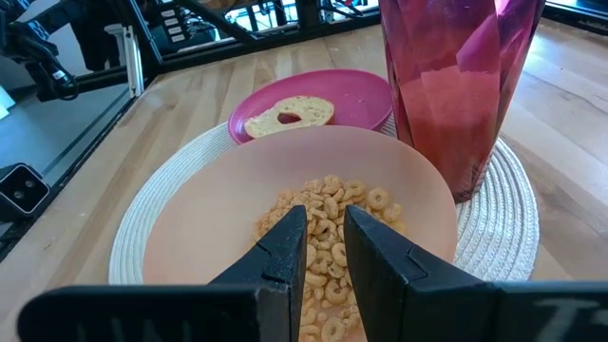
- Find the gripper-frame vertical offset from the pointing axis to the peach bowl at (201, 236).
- down: 5.8 centimetres
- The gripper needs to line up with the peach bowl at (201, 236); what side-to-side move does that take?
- left: 8.0 centimetres
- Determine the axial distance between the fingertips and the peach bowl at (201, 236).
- about 8.4 centimetres
